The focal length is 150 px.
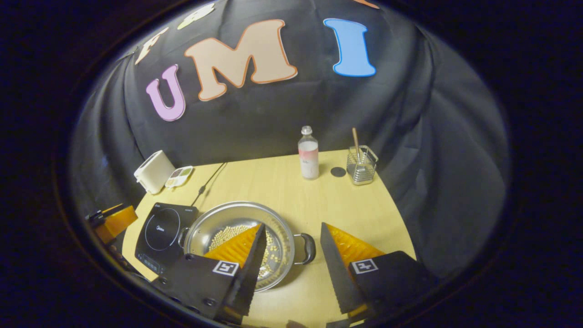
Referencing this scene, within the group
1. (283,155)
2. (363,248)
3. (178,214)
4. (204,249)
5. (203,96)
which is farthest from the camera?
(283,155)

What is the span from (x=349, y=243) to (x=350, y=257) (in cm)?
1.8

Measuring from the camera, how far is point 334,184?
46.9 centimetres

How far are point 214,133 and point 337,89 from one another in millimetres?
523

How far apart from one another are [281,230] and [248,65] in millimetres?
565

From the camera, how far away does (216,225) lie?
33.9cm

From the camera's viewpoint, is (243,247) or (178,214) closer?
(243,247)

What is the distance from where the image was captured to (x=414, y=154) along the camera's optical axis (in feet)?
1.86

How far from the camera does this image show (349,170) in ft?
1.56

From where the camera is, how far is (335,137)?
0.58 metres

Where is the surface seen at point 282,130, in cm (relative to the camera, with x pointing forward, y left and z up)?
(55.3, 3.7, 16.4)

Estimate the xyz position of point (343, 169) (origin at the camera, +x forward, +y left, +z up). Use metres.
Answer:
(0.522, -0.191, -0.009)

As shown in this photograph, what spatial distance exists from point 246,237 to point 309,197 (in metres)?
0.34

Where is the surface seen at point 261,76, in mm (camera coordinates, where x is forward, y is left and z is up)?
(397, 103, 347)

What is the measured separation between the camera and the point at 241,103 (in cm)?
46.4

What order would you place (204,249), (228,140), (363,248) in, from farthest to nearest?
(228,140) > (204,249) > (363,248)

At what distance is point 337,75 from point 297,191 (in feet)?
1.54

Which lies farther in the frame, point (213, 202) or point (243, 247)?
point (213, 202)

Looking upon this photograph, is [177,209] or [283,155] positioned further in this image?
[283,155]

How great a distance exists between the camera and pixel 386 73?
0.35 m

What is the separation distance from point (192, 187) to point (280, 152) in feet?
1.44

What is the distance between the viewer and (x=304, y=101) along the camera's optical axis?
469 mm

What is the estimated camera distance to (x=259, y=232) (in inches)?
4.80
